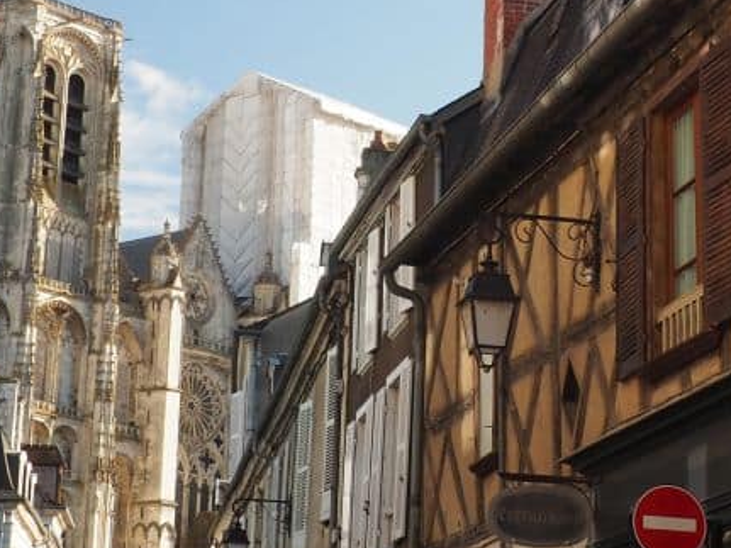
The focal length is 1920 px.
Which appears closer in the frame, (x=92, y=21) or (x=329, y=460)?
(x=329, y=460)

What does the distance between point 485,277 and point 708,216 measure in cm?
133

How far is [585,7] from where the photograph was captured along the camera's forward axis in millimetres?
11528

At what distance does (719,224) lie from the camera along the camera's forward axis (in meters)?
8.61

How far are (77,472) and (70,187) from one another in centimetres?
1180

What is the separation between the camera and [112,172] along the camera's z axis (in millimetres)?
76577

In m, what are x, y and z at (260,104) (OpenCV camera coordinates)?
(-4.29, -6.92, 78.27)

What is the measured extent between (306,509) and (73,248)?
180ft

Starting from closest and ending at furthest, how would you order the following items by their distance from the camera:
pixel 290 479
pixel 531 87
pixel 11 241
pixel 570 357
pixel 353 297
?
pixel 570 357 → pixel 531 87 → pixel 353 297 → pixel 290 479 → pixel 11 241

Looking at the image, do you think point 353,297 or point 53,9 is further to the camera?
point 53,9

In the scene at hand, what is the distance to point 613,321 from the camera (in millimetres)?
10121

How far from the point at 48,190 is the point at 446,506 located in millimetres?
63774

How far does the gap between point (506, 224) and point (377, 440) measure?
448cm

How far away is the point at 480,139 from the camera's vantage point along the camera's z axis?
46.2 feet

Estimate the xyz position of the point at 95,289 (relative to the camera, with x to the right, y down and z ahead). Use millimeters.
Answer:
(-10386, 577, 74327)

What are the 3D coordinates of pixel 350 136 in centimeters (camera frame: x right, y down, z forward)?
(-61, -548, 7655)

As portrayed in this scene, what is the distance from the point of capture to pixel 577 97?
34.7 ft

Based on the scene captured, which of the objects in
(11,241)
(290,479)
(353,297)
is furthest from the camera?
(11,241)

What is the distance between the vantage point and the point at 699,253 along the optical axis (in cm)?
888

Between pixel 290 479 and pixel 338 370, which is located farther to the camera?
pixel 290 479

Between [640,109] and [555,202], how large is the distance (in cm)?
159

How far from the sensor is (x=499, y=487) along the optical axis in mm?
11845

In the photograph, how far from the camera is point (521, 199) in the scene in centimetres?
1211
